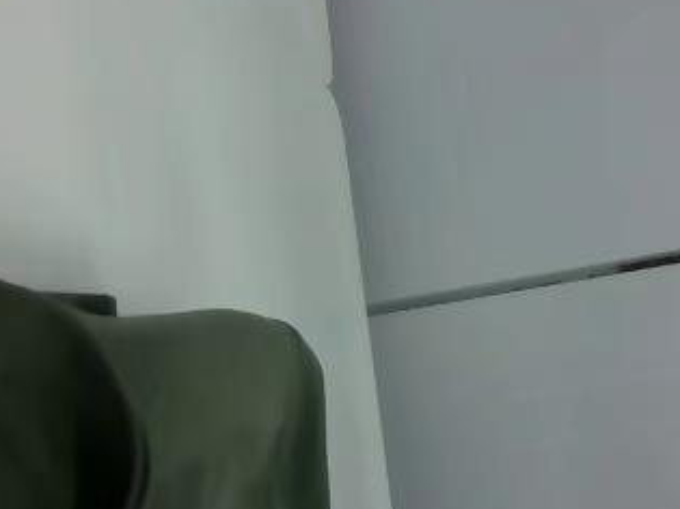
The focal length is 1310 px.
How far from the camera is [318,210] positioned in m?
0.78

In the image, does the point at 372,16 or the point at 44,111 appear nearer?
the point at 44,111

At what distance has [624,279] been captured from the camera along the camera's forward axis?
2.748ft

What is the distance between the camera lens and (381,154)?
89.3cm

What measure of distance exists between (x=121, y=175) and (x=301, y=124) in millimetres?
298

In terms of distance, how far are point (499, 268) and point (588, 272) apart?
0.06 metres

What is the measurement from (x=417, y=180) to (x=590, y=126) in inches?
4.45

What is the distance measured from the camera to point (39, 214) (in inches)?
16.28

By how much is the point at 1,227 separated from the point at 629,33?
1.869 ft

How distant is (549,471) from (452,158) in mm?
212

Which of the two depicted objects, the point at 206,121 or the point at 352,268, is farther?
the point at 352,268

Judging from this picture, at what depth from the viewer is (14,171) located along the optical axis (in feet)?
1.31

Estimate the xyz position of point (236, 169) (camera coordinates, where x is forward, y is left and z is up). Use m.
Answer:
(0.634, 0.050, 0.041)

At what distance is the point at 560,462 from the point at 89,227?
1.515 ft

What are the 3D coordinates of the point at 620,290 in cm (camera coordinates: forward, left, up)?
(83.7, -17.3, -2.3)

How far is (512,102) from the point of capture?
2.874 ft

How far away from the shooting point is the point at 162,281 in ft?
1.67

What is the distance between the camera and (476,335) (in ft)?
2.81

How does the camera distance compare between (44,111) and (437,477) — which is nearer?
(44,111)

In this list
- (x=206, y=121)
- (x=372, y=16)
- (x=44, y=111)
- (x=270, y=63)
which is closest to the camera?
(x=44, y=111)

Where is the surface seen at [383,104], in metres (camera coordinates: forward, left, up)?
(0.899, -0.028, 0.101)

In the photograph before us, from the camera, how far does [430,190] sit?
879 mm

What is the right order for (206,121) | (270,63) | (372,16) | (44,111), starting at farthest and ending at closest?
1. (372,16)
2. (270,63)
3. (206,121)
4. (44,111)
